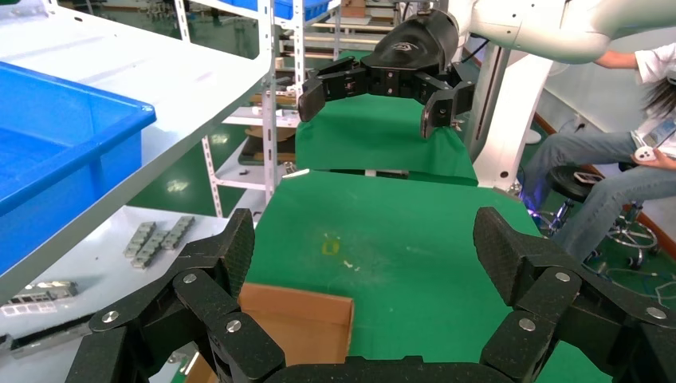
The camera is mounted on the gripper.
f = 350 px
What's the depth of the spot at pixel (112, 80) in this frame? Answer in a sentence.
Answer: The range from the camera to the spot at pixel (112, 80) is 54.3 centimeters.
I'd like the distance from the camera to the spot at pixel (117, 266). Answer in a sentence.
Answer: In camera coordinates, the spot at pixel (117, 266) has a depth of 75.8 centimeters.
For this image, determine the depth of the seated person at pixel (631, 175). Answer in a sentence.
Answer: From the viewpoint of this photo, the seated person at pixel (631, 175) is 152.3 centimeters away.
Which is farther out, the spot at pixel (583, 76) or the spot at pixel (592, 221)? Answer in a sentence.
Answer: In this photo, of the spot at pixel (583, 76) and the spot at pixel (592, 221), the more distant one is the spot at pixel (583, 76).
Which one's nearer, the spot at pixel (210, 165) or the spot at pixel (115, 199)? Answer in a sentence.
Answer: Of the spot at pixel (210, 165) and the spot at pixel (115, 199), the camera is closer to the spot at pixel (115, 199).
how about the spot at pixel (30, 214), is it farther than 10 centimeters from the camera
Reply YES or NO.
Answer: YES
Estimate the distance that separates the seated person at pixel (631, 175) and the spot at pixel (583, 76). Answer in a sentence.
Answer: Measured point to point, the seated person at pixel (631, 175) and the spot at pixel (583, 76) are 189.3 centimeters apart.
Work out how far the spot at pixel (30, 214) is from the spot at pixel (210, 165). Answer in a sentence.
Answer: The straight-line distance between the spot at pixel (30, 214) and the spot at pixel (210, 165) is 150.8 centimeters.
